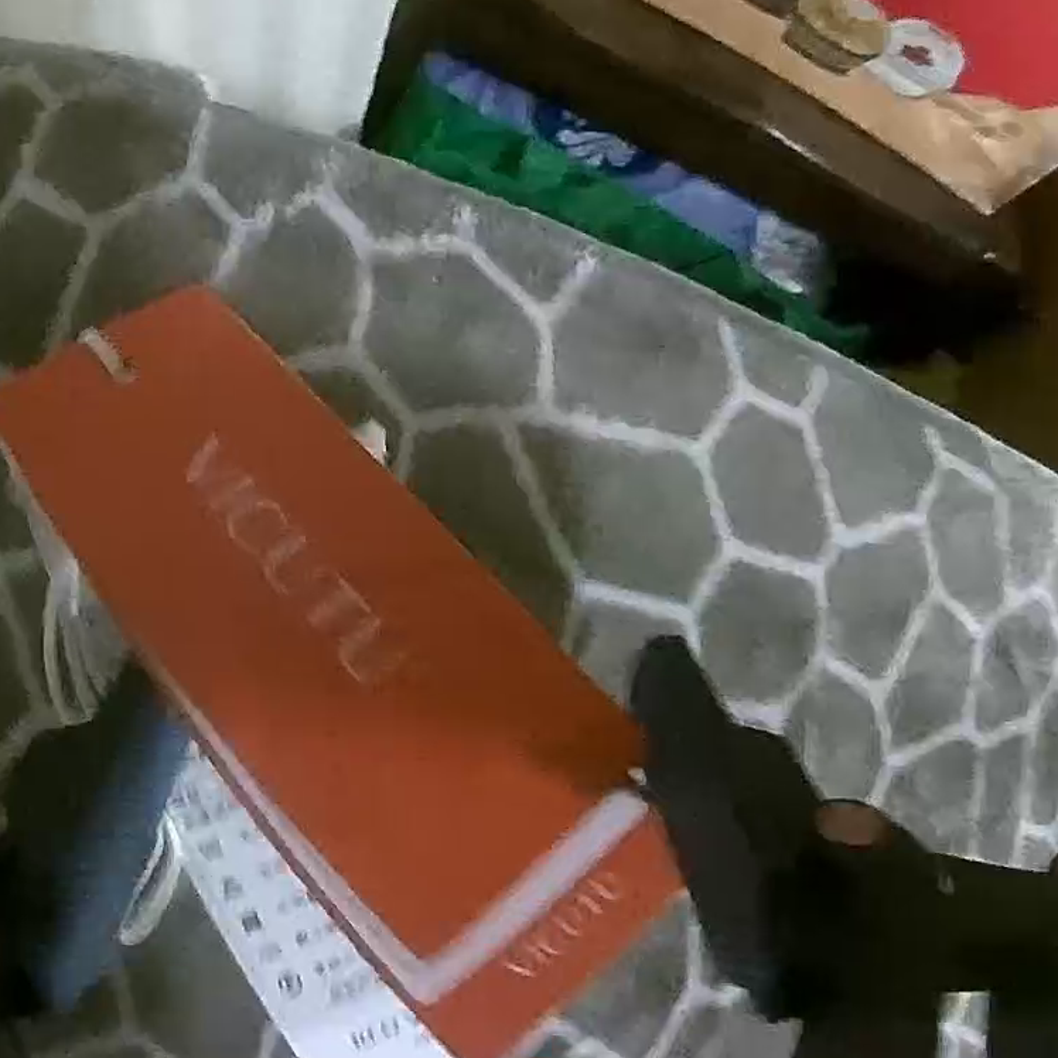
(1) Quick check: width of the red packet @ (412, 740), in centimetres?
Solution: About 4.1 centimetres
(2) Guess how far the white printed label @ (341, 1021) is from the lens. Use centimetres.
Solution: About 11.5 centimetres
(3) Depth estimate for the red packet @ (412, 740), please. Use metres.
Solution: About 0.097 metres
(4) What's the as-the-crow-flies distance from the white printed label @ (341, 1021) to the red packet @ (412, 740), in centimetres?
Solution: About 6.1 centimetres
